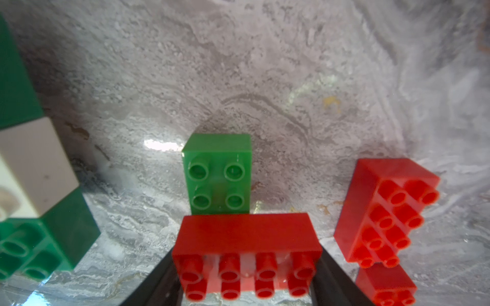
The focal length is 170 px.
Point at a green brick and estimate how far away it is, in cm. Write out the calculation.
Position in the image: (217, 155)
Opposite edges: (184, 174), (250, 174)
Span in the image = 250 - 184 = 66 px
Actual span ~ 3.0 cm
Depth = focal length * actual span / span in the image = 170 * 3.0 / 66 = 7.7 cm
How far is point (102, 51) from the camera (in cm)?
7.6
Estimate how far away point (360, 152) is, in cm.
10.1
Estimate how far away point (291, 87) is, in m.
0.085
